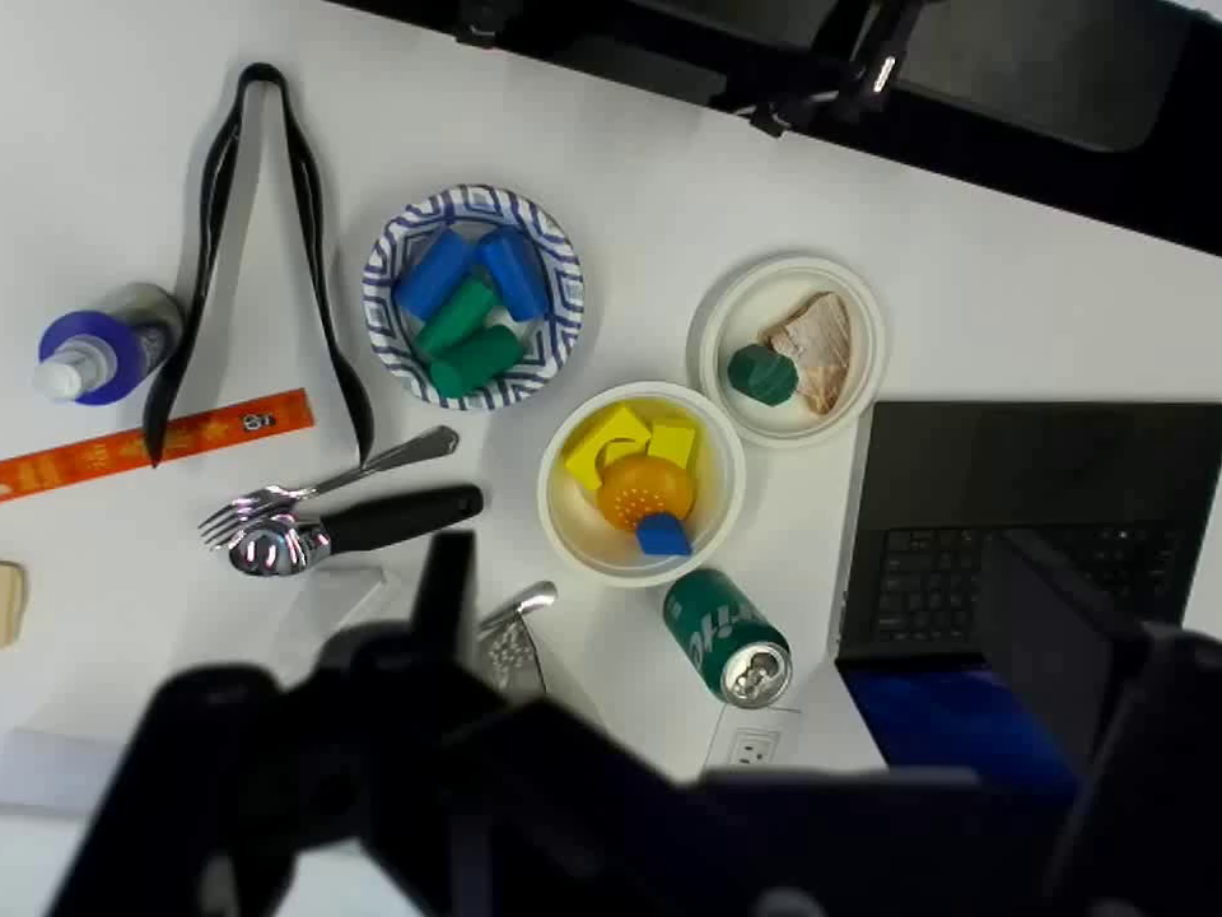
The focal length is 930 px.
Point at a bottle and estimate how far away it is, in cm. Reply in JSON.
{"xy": [121, 341], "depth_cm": 49.8}
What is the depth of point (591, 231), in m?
0.67
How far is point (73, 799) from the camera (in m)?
0.66
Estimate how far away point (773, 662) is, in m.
0.66
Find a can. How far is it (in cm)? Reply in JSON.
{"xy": [727, 639], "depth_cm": 66.7}
